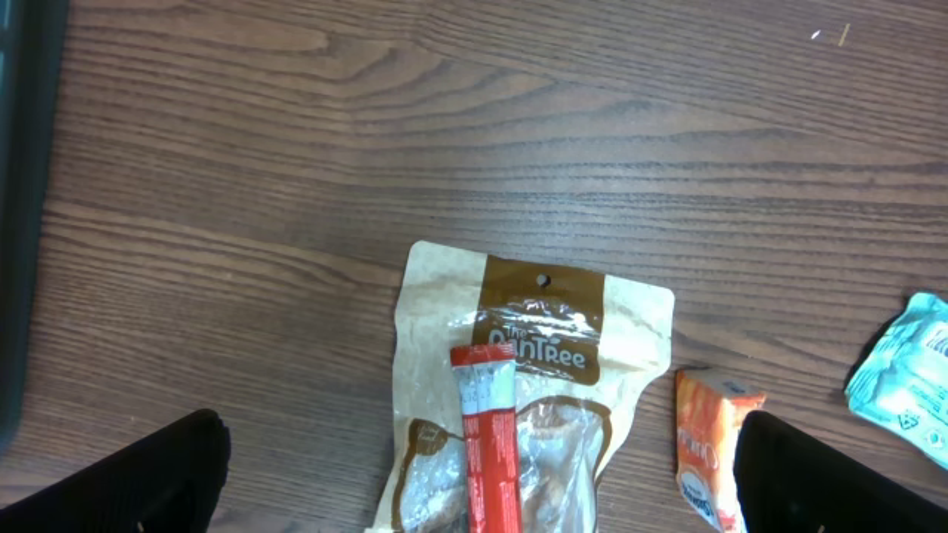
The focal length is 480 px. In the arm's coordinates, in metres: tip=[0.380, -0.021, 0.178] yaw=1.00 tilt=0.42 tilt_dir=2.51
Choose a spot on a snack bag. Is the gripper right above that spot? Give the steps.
Snack bag: at (581, 320)
Going straight down, the gripper lands at: (466, 320)
Gap right in the picture: about 0.063 m
Gap up in the picture: about 0.000 m
Picture right, in the arm's axes = (cos(yaw), sin(yaw)) = (cos(1.00), sin(1.00)) = (0.540, 0.841)
Picture up, in the arm's axes = (-sin(yaw), cos(yaw)) = (-0.841, 0.540)
Move = gap right * picture right + gap up * picture up = 0.063 * (0.540, 0.841) + 0.000 * (-0.841, 0.540) = (0.034, 0.053) m
New position = tip + move = (0.380, -0.021) + (0.034, 0.053) = (0.414, 0.032) m
Distance to move = sqrt(0.034^2 + 0.053^2) = 0.063 m
Lined up (within 0.02 m)? 0.063 >= 0.02, so no
